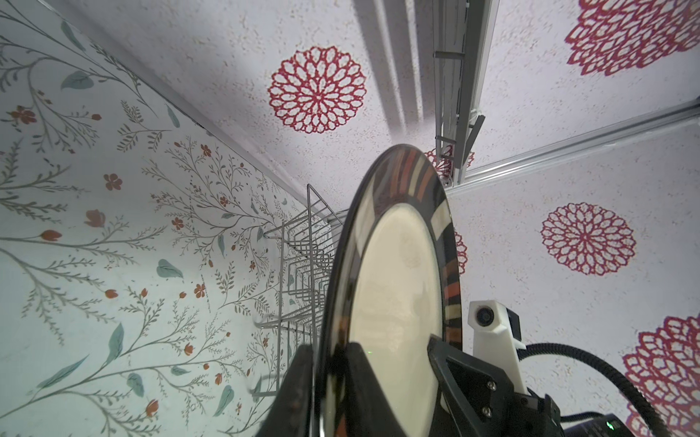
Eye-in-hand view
point (x=408, y=404)-point (x=481, y=317) closer to camera: point (x=408, y=404)
point (x=308, y=393) distance from lens: 7 cm
distance from camera to point (x=158, y=371): 24 cm
deeper object, point (x=541, y=280) vs point (x=69, y=288): point (x=541, y=280)
point (x=453, y=46) range from camera: 25 cm
line length point (x=158, y=371) to point (x=541, y=280): 79 cm
